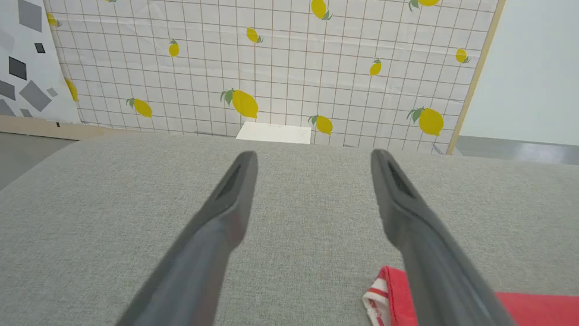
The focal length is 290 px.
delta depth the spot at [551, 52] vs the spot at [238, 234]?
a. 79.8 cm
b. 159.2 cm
a
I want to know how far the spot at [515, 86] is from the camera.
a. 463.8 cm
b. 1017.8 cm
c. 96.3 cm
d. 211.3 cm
c
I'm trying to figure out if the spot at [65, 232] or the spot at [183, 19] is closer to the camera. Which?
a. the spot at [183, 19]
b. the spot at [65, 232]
b
